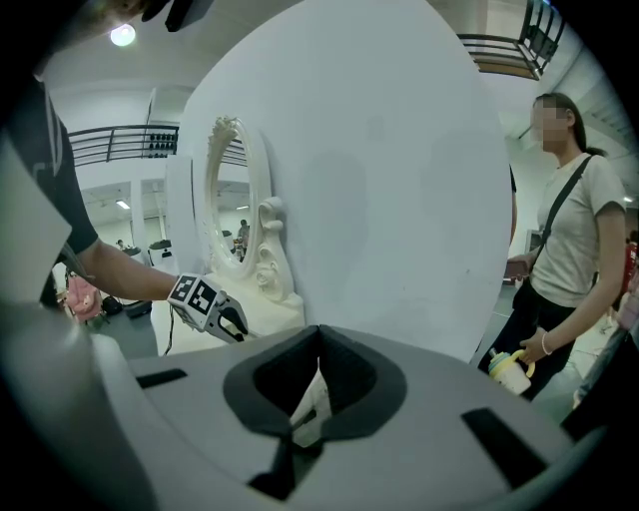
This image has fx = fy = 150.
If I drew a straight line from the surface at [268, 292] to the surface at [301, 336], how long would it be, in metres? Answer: Best guess: 0.424 metres.
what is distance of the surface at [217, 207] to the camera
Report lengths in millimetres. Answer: It's about 689 millimetres away.
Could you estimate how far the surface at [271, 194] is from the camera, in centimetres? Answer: Around 42.0 centimetres.
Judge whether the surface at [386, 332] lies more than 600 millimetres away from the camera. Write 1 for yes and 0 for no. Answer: 0
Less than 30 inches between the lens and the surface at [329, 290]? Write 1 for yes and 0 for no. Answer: 1
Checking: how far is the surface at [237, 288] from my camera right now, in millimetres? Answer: About 604 millimetres from the camera.
